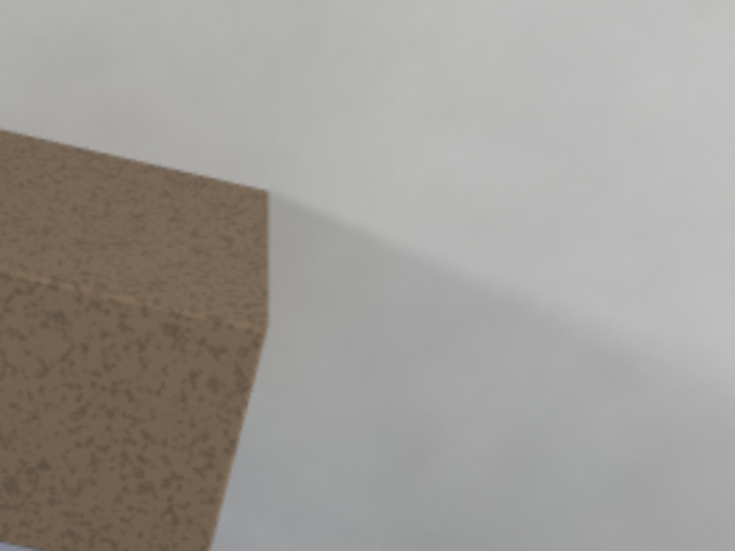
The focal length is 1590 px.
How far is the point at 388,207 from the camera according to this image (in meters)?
0.402

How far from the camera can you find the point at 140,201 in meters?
0.364

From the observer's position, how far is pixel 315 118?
0.393 metres

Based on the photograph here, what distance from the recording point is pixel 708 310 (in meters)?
0.417

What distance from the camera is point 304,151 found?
1.298 ft

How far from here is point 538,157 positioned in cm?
40.0

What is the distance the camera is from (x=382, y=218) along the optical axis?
1.321ft

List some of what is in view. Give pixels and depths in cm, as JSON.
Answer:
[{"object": "box", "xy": [45, 349], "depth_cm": 31.0}]
